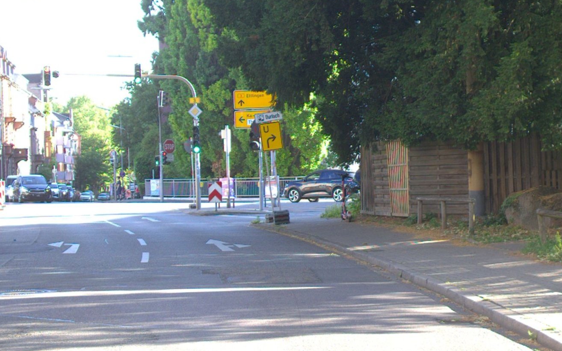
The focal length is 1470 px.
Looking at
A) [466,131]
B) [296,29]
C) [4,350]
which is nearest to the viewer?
[4,350]

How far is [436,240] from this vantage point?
1020 inches

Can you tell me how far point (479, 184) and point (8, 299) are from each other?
634 inches

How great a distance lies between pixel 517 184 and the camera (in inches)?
1198

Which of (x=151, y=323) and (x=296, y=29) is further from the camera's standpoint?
(x=296, y=29)

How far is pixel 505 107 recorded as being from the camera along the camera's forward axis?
26.3 meters

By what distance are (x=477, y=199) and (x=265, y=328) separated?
60.4 ft

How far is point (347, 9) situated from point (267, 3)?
219 inches

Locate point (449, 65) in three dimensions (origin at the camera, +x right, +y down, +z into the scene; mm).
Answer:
(3272, -2124, 28381)

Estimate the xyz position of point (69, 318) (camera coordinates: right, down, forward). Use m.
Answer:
(-2.12, 1.43, 14.81)

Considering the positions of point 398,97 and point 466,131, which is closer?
point 466,131

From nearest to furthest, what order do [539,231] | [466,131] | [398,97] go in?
[539,231], [466,131], [398,97]

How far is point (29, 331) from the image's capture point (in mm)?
13683

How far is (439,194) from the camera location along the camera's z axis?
101ft

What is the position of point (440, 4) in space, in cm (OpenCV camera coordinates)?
(320, -341, 2938)

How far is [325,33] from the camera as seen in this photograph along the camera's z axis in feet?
101

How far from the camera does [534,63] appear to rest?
87.2 feet

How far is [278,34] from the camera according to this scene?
106 feet

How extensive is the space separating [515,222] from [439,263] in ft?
26.8

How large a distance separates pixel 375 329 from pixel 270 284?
497cm

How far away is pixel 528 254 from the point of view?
21.1m

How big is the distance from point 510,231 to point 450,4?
5191 millimetres
